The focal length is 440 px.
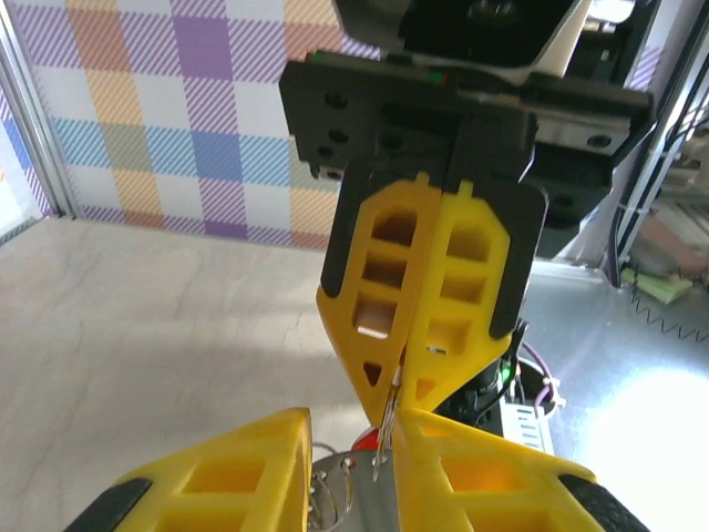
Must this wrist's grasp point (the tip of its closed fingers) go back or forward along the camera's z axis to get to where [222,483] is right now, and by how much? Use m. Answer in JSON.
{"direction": "back", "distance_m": 0.019}

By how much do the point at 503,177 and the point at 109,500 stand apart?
103mm

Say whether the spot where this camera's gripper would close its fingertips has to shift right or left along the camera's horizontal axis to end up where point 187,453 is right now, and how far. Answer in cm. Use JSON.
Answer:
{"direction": "left", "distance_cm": 2.7}

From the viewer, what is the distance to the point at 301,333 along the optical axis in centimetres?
58.6

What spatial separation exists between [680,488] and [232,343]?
514mm

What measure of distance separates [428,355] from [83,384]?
52.1 centimetres

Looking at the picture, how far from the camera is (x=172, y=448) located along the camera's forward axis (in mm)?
440

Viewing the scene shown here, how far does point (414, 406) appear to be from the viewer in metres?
0.112

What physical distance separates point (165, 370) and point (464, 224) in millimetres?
501

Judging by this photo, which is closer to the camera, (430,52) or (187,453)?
(187,453)

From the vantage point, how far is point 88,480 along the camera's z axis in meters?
0.408

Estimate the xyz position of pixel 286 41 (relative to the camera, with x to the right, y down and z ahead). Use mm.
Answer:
(-93, -341, 652)

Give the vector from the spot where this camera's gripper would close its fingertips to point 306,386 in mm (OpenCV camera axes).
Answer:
(-50, 105, 420)

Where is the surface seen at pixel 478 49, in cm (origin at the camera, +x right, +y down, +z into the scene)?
(3.5, -5.9, 11.6)

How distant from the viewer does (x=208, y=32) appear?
66.4cm

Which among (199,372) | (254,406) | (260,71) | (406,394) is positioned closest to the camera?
(406,394)

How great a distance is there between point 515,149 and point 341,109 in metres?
0.049

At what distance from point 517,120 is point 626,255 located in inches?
28.55

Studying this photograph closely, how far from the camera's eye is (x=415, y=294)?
0.360ft

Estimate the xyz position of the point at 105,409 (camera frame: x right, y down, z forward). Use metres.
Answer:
(-0.266, 0.156, 0.472)

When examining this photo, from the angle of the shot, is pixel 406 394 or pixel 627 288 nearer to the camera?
pixel 406 394

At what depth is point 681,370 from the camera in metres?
0.554

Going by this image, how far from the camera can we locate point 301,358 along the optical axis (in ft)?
1.802

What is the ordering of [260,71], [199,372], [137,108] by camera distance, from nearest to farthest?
[199,372], [260,71], [137,108]

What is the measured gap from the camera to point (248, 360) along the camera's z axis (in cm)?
54.2

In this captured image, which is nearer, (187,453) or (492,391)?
(187,453)

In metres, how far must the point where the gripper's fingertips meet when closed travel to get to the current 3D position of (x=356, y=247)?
0.044
